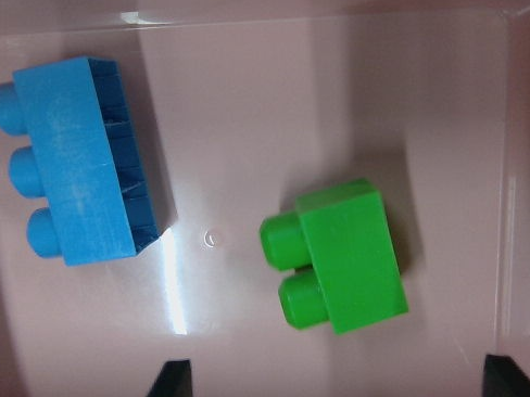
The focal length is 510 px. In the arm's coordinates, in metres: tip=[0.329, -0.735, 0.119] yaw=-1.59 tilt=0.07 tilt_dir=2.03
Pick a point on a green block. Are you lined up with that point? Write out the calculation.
Green block: at (335, 239)
Going straight down, the gripper lands at: (333, 287)
Gap right in the image ≈ 0.002 m
Gap up in the image ≈ 0.024 m
Image right, in the arm's axes = (cos(yaw), sin(yaw)) = (cos(-1.59), sin(-1.59)) = (-0.019, -1.000)
Image up, in the arm's axes = (-sin(yaw), cos(yaw)) = (1.000, -0.019)
Move = gap right × image right + gap up × image up = 0.002 × (-0.019, -1.000) + 0.024 × (1.000, -0.019) = (0.024, -0.002) m
Target = tip + move = (0.329, -0.735) + (0.024, -0.002) = (0.353, -0.737) m
Length of the move = √(0.024² + (-0.002)²) = 0.024 m
Lined up (within 0.02 m)? 0.024 ≥ 0.02, so no
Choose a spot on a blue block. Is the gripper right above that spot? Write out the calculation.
Blue block: at (81, 163)
Going straight down, the gripper lands at: (333, 287)
Gap right in the image ≈ -0.115 m
Gap up in the image ≈ 0.061 m
Image right, in the arm's axes = (cos(yaw), sin(yaw)) = (cos(-1.59), sin(-1.59)) = (-0.019, -1.000)
Image up, in the arm's axes = (-sin(yaw), cos(yaw)) = (1.000, -0.019)
Move = gap right × image right + gap up × image up = -0.115 × (-0.019, -1.000) + 0.061 × (1.000, -0.019) = (0.063, 0.114) m
Target = tip + move = (0.329, -0.735) + (0.063, 0.114) = (0.392, -0.621) m
Length of the move = √(0.063² + 0.114²) = 0.130 m
Lined up (within 0.02 m)? 0.130 ≥ 0.02, so no
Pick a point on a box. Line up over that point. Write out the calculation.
Box: at (455, 69)
Going straight down, the gripper lands at: (333, 287)
Gap right in the image ≈ 0.062 m
Gap up in the image ≈ 0.102 m
Image right, in the arm's axes = (cos(yaw), sin(yaw)) = (cos(-1.59), sin(-1.59)) = (-0.019, -1.000)
Image up, in the arm's axes = (-sin(yaw), cos(yaw)) = (1.000, -0.019)
Move = gap right × image right + gap up × image up = 0.062 × (-0.019, -1.000) + 0.102 × (1.000, -0.019) = (0.101, -0.064) m
Target = tip + move = (0.329, -0.735) + (0.101, -0.064) = (0.430, -0.799) m
Length of the move = √(0.101² + (-0.064)²) = 0.120 m
Lined up before moving (within 0.02 m)? 0.120 ≥ 0.02, so no
